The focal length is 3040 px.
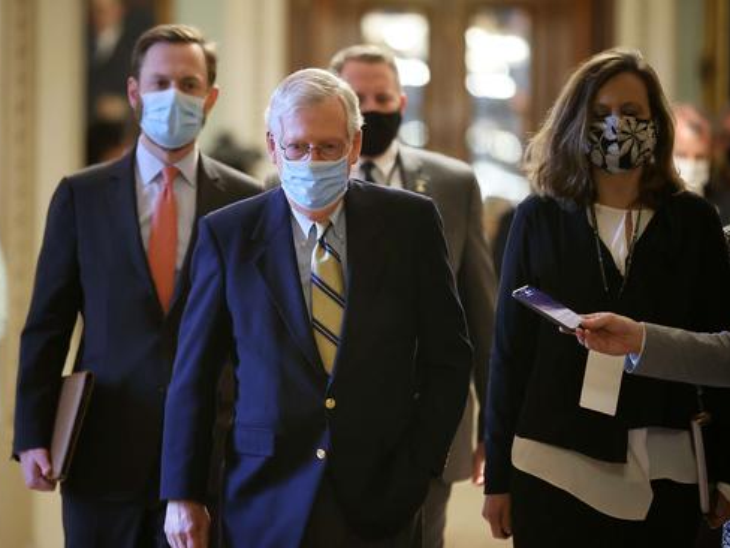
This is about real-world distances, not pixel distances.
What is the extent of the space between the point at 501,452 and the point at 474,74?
12164 mm

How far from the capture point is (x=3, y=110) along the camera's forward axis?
13743 millimetres

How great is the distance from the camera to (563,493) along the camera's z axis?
6.63m

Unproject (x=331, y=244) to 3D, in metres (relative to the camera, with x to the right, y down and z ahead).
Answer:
(-0.07, -0.06, 6.58)

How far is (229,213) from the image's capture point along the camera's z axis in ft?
21.9

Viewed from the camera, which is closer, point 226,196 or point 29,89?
point 226,196

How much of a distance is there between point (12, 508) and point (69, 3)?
380 centimetres

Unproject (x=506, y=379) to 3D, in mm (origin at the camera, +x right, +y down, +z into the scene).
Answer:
(320, 239, 6888)

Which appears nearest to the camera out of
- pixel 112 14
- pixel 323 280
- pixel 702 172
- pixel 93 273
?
pixel 323 280

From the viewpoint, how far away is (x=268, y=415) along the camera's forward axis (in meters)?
6.40

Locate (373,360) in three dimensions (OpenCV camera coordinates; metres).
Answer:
(0.02, 0.18, 6.41)

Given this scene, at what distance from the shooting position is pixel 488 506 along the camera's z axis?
274 inches

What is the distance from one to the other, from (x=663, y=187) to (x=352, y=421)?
1009 mm

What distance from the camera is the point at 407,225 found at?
6.62 meters

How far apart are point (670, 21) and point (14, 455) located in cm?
1074

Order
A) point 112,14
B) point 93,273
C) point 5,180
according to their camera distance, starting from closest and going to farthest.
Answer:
point 93,273, point 5,180, point 112,14

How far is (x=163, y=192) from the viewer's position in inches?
309

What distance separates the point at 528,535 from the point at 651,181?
0.86 meters

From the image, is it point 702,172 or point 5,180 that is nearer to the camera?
point 702,172

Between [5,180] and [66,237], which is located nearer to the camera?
[66,237]

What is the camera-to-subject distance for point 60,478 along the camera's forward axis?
7615 mm

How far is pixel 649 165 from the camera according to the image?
6913 mm

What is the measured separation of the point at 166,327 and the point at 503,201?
1060 centimetres
